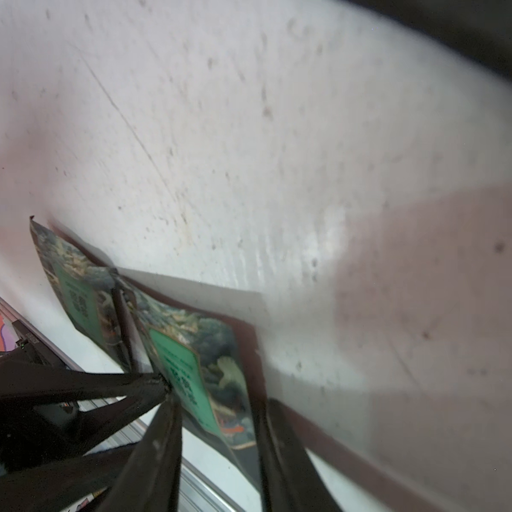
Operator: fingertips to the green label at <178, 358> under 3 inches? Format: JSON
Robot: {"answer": true}
